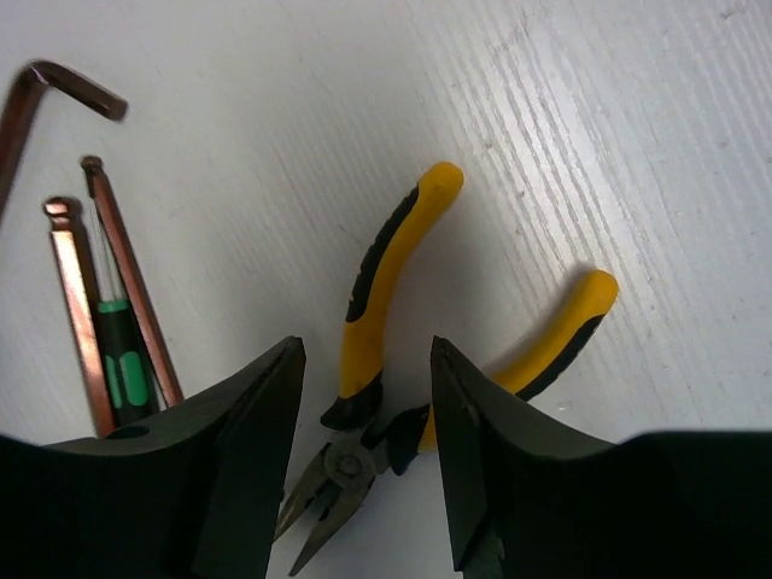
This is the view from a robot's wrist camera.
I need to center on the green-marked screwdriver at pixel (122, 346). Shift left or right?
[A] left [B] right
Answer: [A] left
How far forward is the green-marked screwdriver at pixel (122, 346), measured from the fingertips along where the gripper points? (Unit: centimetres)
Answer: 1.3 centimetres.
